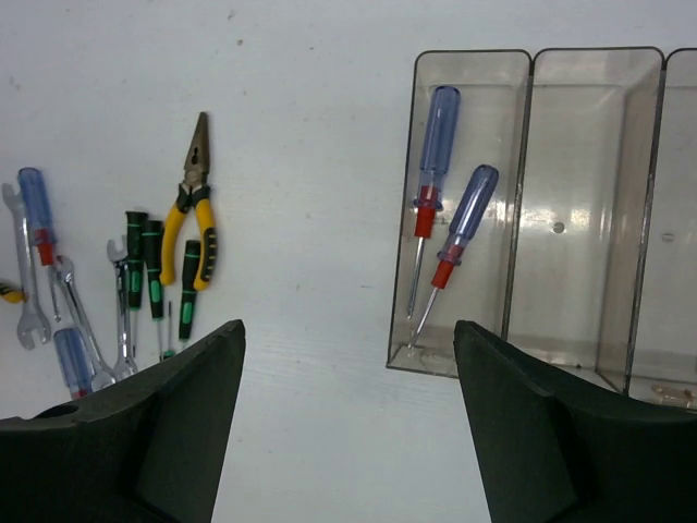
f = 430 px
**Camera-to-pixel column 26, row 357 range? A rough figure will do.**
The photo places pixel column 26, row 357 at a depth of 46 centimeters.

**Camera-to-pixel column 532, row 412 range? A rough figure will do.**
The photo places pixel column 532, row 412 at a depth of 9 centimeters.

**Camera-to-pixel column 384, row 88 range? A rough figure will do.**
The photo places pixel column 384, row 88 at a depth of 36 centimeters.

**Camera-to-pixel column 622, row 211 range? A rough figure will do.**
The photo places pixel column 622, row 211 at a depth of 32 centimeters.

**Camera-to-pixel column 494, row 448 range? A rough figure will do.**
The photo places pixel column 494, row 448 at a depth of 11 centimeters.

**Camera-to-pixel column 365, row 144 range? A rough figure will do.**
The photo places pixel column 365, row 144 at a depth of 37 centimeters.

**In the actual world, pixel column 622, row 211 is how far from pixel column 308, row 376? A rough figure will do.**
The Euclidean distance from pixel column 622, row 211 to pixel column 308, row 376 measures 29 centimeters.

